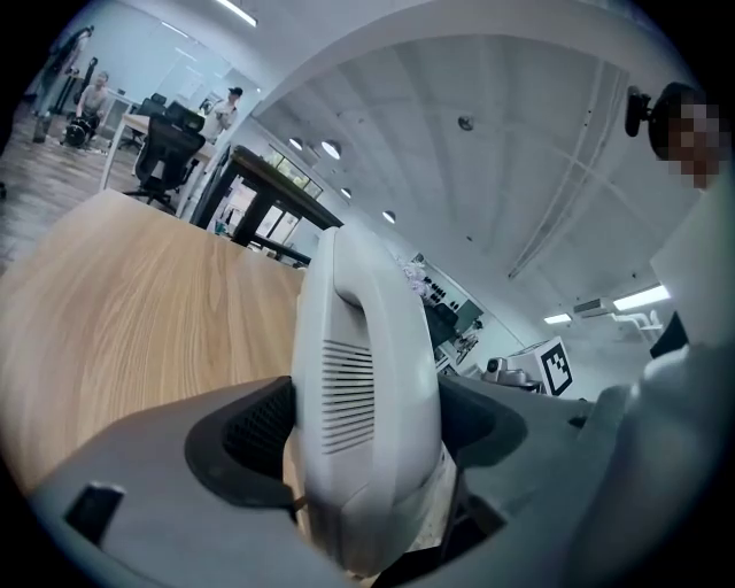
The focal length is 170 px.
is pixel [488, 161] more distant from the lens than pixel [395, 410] yes
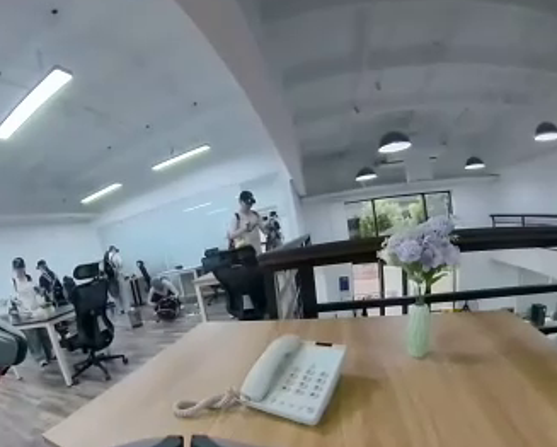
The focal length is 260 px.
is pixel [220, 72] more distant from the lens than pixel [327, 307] yes
